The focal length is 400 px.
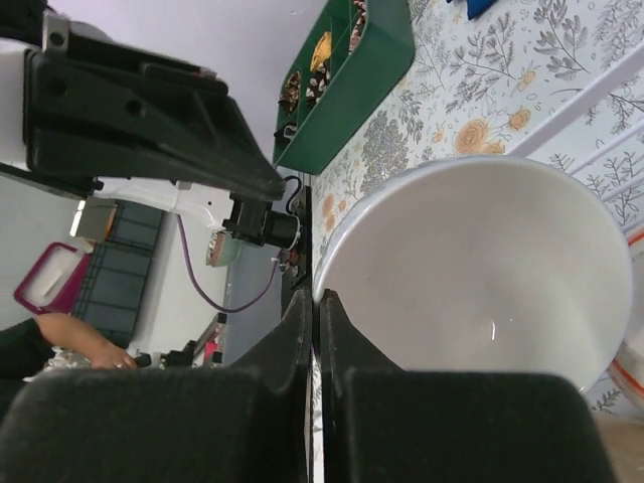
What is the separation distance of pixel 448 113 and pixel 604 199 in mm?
212

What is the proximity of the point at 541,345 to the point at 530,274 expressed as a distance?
29mm

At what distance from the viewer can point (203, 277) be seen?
8.577 ft

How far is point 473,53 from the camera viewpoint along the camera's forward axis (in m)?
0.416

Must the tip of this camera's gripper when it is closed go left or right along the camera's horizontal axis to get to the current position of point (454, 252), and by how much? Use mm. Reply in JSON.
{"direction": "right", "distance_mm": 53}

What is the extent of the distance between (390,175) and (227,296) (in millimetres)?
760

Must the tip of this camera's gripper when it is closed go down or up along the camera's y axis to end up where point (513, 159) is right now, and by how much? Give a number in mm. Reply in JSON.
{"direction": "up", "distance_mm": 47}

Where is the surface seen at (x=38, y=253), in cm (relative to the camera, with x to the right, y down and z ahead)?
(-177.7, 4.5, 244.9)

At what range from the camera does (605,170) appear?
26.1 centimetres

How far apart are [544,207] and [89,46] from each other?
0.724ft

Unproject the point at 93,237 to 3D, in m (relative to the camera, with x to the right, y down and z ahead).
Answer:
(-0.641, -0.022, 1.097)

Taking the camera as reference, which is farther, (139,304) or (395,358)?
(139,304)

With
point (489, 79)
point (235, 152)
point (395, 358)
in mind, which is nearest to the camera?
point (395, 358)

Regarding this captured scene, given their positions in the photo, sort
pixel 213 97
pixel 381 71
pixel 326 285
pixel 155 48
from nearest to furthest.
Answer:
pixel 326 285 → pixel 213 97 → pixel 381 71 → pixel 155 48

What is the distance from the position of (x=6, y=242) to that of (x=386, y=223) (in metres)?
2.992

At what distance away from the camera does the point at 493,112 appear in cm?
36.7

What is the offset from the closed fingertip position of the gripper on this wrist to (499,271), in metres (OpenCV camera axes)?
(0.073, -0.009, 0.009)

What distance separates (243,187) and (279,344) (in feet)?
0.425

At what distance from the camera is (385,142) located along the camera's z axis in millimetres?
535

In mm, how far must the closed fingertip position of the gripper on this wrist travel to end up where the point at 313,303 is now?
21

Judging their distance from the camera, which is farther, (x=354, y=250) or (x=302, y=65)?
(x=302, y=65)

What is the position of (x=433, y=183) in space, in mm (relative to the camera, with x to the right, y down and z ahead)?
(37, -21, 133)

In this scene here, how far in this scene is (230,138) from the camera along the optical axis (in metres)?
0.225

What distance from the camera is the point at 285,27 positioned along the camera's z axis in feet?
2.346

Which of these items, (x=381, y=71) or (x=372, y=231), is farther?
(x=381, y=71)

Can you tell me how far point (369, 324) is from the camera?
0.522 feet

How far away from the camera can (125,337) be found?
227.3cm
